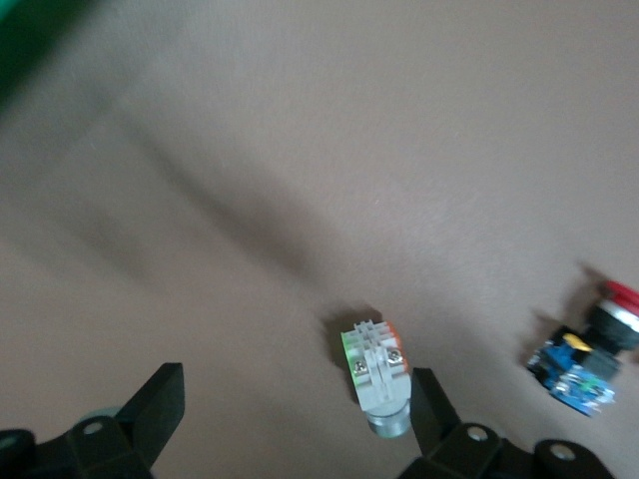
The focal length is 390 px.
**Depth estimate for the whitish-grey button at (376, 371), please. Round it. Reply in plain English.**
8 inches, roughly.

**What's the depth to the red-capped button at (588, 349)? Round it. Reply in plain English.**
9 inches, roughly.

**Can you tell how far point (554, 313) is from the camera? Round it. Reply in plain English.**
Somewhere near 10 inches.

